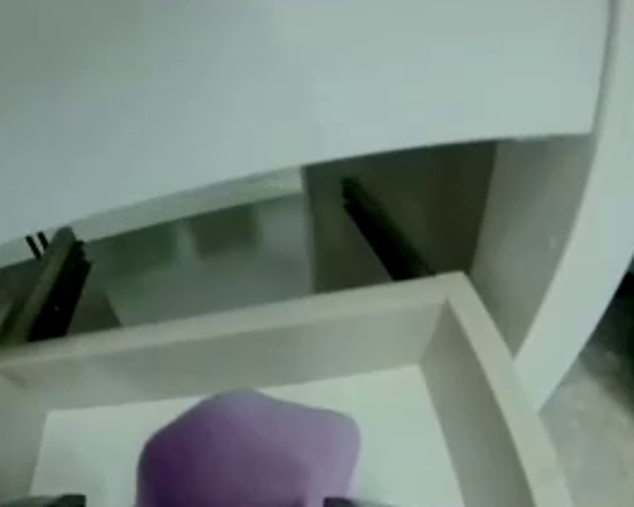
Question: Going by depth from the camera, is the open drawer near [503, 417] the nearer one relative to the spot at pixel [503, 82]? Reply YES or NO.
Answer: NO

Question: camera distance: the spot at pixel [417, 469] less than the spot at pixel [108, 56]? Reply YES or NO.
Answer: NO

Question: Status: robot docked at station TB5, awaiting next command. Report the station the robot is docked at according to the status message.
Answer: TB5

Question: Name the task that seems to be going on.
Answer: Placing or picking up a purple object in a drawer

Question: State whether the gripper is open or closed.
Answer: The gripper appears to be open, with its two dark tips set wide apart at the bottom edge.

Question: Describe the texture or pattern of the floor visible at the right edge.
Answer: The floor looks grey and mottled.

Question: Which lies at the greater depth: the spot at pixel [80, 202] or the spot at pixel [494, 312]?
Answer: The spot at pixel [494, 312]

